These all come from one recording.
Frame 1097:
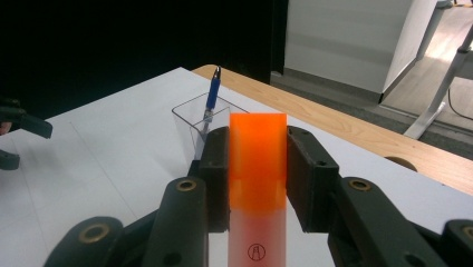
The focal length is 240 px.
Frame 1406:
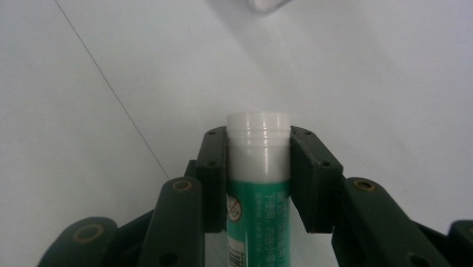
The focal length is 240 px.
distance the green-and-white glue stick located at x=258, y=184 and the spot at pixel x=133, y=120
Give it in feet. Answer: about 0.3 ft
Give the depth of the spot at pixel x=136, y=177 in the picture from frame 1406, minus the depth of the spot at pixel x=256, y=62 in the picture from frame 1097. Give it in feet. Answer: -4.3 ft
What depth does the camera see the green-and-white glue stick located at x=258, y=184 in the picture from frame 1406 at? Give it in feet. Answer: about 0.3 ft
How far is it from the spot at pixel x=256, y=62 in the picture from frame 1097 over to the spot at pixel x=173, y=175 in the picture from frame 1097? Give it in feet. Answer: about 4.0 ft
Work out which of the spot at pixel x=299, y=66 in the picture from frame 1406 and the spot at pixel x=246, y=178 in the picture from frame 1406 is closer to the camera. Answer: the spot at pixel x=246, y=178 in the picture from frame 1406
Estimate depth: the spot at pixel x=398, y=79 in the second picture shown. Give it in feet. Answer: about 0.4 ft
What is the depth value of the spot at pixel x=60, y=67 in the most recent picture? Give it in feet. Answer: about 0.4 ft
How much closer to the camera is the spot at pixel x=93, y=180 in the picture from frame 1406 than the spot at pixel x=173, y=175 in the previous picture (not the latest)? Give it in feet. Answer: 0.7 ft
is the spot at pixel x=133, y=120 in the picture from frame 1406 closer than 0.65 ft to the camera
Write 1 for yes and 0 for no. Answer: 1
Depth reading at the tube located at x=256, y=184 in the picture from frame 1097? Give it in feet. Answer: about 0.3 ft
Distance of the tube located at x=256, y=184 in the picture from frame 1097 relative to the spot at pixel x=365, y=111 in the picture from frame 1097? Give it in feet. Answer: about 5.5 ft
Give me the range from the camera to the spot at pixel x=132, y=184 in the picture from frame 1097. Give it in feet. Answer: about 1.1 ft
